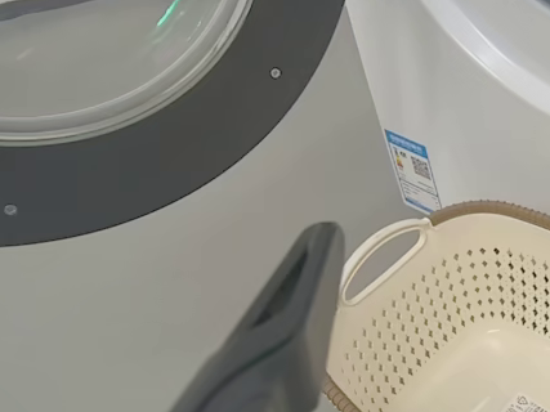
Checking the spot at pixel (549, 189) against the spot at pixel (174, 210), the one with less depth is the spot at pixel (549, 189).
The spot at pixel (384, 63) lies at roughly 59.4 centimetres from the camera.
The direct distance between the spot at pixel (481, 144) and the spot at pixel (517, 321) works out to 17.1 centimetres.
